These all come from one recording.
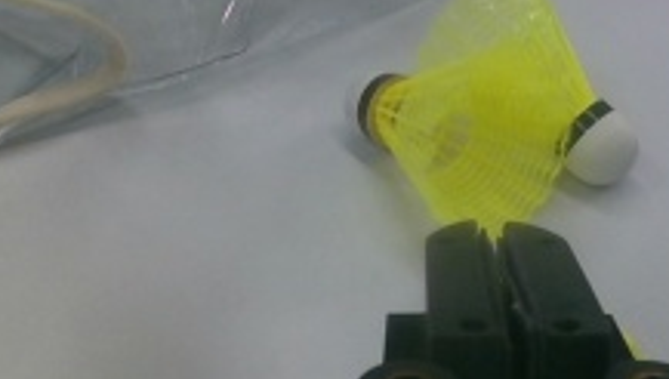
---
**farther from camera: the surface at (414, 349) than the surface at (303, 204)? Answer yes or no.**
no

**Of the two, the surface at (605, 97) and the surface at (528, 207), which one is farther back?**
the surface at (605, 97)

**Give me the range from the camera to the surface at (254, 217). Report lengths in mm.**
around 236 millimetres

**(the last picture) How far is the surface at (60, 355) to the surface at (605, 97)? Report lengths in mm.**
around 224 millimetres

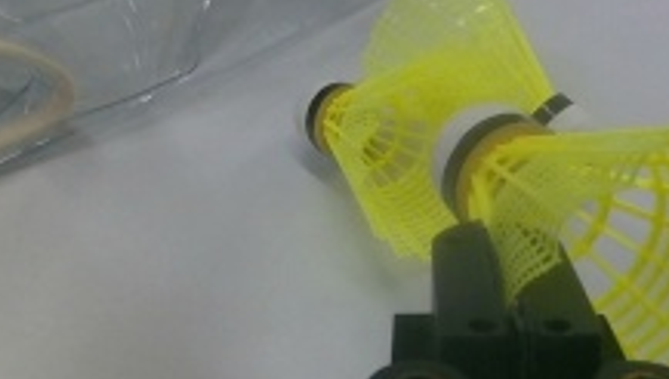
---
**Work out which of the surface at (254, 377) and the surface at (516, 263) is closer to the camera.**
the surface at (516, 263)

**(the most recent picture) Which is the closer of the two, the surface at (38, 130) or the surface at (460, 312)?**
the surface at (460, 312)

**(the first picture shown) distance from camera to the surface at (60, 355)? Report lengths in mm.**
around 199 millimetres

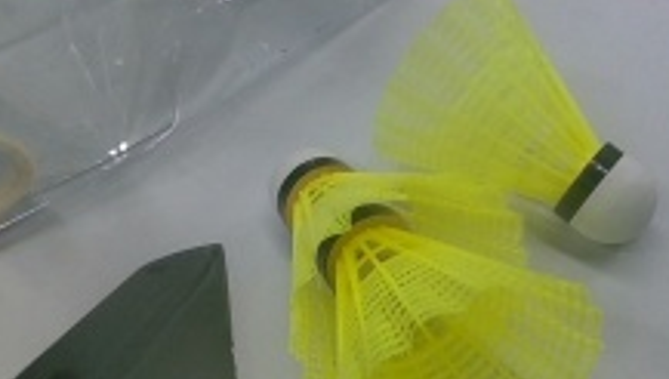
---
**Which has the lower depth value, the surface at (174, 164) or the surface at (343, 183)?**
the surface at (343, 183)

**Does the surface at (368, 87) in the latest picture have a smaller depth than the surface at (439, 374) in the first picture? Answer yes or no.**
no

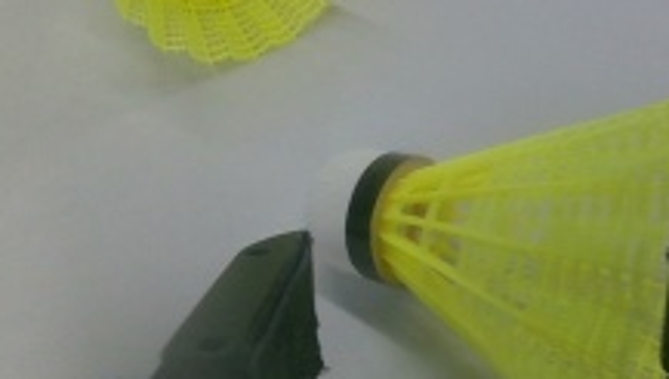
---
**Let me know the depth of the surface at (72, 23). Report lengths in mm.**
around 220 millimetres

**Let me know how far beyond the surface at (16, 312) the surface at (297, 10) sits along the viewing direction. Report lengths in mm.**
around 49 millimetres

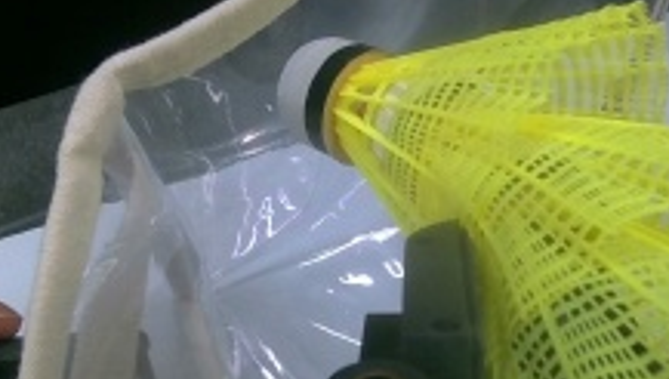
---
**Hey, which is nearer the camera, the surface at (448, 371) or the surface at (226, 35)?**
the surface at (448, 371)

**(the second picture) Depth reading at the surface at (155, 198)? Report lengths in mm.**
around 251 millimetres

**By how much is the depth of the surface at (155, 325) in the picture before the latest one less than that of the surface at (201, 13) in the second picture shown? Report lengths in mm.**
202 millimetres

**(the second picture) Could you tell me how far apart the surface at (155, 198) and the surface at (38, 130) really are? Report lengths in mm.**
around 61 millimetres

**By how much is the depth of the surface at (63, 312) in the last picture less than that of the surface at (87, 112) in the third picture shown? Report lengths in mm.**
161 millimetres

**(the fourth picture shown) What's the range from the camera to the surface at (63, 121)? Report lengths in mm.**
around 192 millimetres

